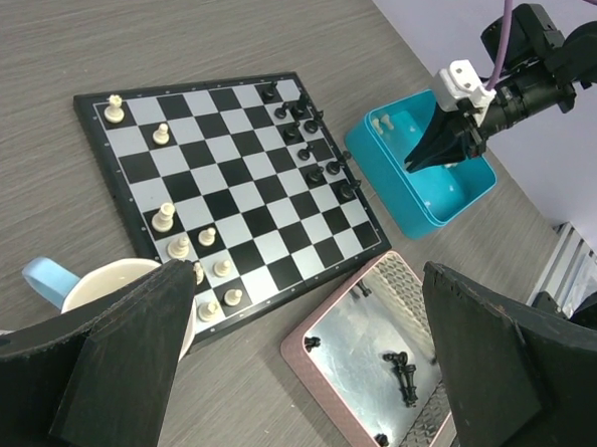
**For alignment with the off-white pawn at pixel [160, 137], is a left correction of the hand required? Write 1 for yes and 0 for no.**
1

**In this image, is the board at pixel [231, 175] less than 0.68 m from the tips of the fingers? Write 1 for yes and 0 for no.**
1

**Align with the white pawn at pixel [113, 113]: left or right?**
left

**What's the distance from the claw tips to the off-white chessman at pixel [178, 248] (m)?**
0.261 m

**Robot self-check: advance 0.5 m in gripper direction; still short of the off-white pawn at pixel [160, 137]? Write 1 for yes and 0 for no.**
0

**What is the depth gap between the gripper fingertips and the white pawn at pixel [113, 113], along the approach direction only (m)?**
0.259 m

